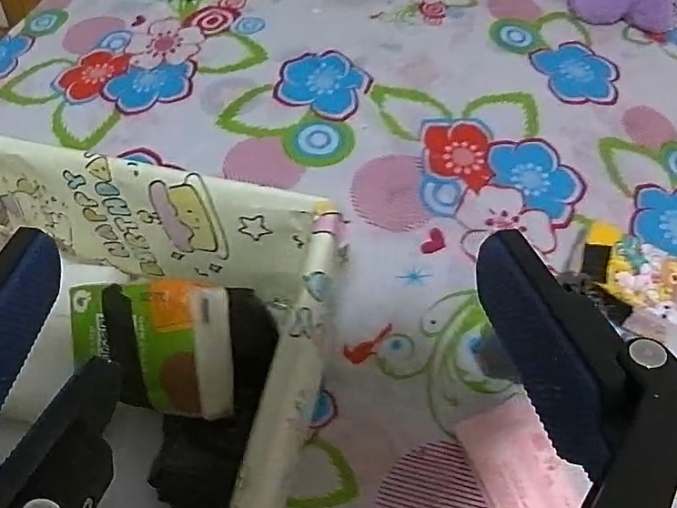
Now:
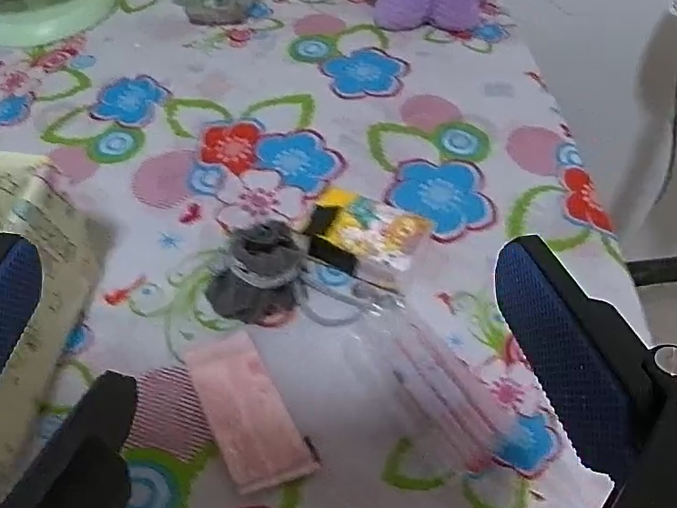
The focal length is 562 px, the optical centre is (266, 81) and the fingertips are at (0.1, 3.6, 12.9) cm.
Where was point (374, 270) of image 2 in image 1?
[648, 323]
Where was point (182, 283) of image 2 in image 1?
[438, 334]
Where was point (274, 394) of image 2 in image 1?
[561, 471]
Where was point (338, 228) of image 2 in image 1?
[612, 272]
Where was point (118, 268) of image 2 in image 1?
[356, 312]
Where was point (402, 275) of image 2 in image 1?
[674, 329]
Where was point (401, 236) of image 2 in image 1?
[671, 283]
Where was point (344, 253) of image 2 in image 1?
[620, 303]
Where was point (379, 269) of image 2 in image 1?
[654, 323]
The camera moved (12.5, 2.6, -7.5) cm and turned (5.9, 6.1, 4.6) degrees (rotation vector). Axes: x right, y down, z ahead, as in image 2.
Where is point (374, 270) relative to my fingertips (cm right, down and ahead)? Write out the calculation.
In image 1: (648, 323)
Lens distortion: too large to triangulate
Estimated depth ≈ 30.9 cm
Right of the camera ≈ 6.2 cm
Down from the camera ≈ 11.0 cm
Offset = (right, down, depth) - fingertips = (6.2, 11.0, 30.9) - (0.1, 3.6, 12.9) = (6.1, 7.4, 18.0) cm
Between the fingers? no
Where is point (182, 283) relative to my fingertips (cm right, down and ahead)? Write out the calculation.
In image 1: (438, 334)
Lens distortion: too large to triangulate
Estimated depth ≈ 32.9 cm
Right of the camera ≈ -5.2 cm
Down from the camera ≈ 12.5 cm
Offset = (right, down, depth) - fingertips = (-5.2, 12.5, 32.9) - (0.1, 3.6, 12.9) = (-5.3, 8.9, 20.0) cm
Between the fingers? no
